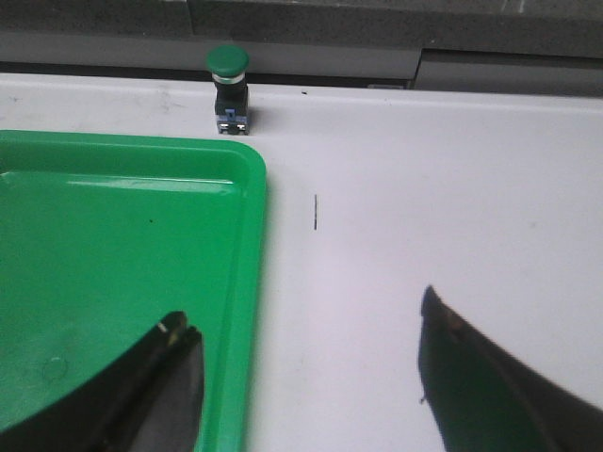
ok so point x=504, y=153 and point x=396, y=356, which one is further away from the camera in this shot point x=504, y=153
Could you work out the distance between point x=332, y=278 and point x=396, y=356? ~7.4 cm
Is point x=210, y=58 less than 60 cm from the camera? yes
